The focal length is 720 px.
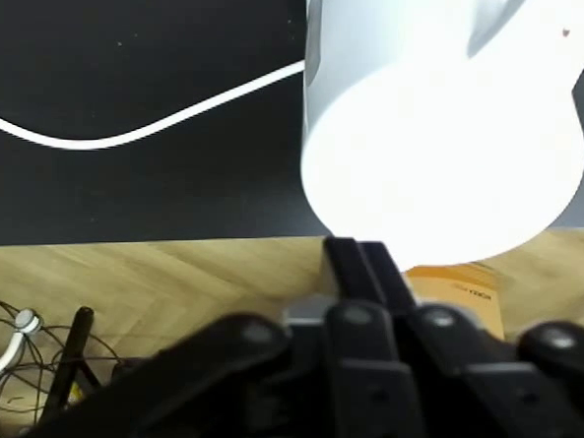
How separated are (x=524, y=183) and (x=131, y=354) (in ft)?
6.925

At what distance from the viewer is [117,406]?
0.100m

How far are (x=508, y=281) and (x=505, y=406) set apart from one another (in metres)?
1.864

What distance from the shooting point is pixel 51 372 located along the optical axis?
230.7cm

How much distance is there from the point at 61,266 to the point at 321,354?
198.2 cm

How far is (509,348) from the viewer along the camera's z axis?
0.416 ft

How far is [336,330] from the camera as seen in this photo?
0.125m

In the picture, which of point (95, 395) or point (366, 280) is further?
point (366, 280)

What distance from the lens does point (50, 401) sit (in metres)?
2.120

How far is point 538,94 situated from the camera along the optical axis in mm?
295

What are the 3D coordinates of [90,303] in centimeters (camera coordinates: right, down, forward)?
(-60.2, 25.3, 211.1)

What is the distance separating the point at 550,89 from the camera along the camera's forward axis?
0.296m

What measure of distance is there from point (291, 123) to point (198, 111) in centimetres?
7.1

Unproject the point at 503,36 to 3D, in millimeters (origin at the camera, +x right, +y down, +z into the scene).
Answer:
(82, -71, 289)

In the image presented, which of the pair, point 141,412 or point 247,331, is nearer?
point 141,412

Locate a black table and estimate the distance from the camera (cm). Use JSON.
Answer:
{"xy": [87, 28], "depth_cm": 49.8}

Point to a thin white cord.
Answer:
[67, 145]

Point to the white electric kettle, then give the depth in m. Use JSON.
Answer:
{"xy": [446, 82], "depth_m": 0.296}

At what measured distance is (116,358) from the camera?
7.582 feet
